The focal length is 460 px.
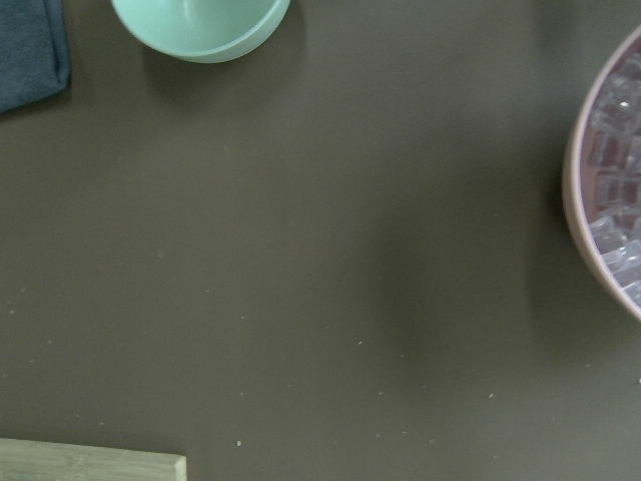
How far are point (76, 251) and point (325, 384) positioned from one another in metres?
0.233

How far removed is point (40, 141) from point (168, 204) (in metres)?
0.131

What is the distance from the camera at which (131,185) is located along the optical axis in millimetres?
378

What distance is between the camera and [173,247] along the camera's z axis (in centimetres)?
37.1

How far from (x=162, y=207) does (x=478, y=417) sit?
286 mm

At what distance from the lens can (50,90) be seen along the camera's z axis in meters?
0.381

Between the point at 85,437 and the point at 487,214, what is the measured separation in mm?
365

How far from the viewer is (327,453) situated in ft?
1.136

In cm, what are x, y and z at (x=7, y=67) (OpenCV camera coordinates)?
(-26.3, -14.4, 38.6)

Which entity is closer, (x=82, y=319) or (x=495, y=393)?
(x=495, y=393)

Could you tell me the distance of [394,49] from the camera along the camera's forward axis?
0.344 meters

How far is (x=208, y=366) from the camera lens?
0.364 m

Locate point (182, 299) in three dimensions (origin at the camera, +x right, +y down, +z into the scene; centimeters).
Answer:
(-11.1, 4.8, 36.9)

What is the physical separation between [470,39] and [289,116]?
5.61 inches

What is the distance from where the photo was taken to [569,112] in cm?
32.0

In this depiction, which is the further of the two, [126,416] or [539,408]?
[126,416]

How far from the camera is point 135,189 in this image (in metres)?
0.378

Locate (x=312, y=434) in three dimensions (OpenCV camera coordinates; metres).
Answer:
(-0.007, 0.147, 0.348)

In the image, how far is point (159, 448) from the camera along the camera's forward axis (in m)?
0.370

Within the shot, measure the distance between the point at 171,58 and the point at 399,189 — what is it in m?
0.212

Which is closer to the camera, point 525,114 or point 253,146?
point 525,114
